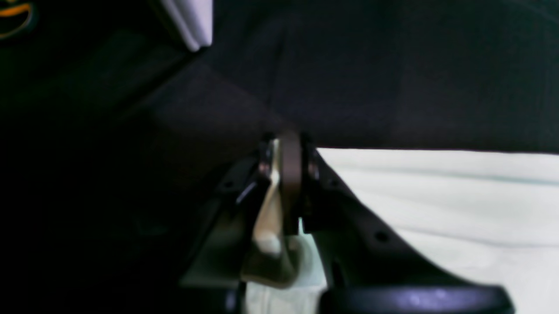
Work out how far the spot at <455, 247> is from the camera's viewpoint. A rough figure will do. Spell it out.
sixteen centimetres
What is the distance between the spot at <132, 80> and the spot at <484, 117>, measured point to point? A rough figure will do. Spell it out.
thirty-two centimetres
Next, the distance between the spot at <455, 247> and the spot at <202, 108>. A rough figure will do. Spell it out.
twenty-three centimetres
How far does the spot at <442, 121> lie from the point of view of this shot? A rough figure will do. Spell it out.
twenty-one centimetres
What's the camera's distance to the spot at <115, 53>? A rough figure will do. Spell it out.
twenty-two centimetres
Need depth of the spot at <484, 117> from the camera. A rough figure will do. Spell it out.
twenty-one centimetres
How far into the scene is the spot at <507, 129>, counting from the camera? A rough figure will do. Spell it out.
twenty-one centimetres
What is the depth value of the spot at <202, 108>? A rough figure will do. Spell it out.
twenty-one centimetres
